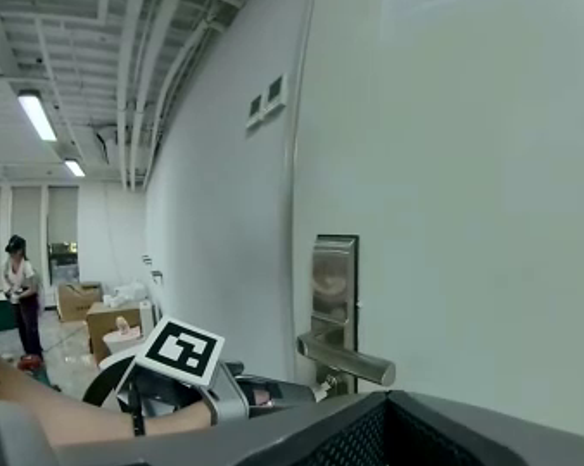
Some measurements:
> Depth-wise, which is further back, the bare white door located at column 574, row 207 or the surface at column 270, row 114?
surface at column 270, row 114
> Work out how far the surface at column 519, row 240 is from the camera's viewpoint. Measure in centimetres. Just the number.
15.6
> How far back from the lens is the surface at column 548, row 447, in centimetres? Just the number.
3.0
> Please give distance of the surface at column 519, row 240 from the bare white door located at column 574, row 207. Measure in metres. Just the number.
0.053
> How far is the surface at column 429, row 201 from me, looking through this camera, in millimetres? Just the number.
227
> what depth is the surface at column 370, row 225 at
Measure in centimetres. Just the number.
28.5
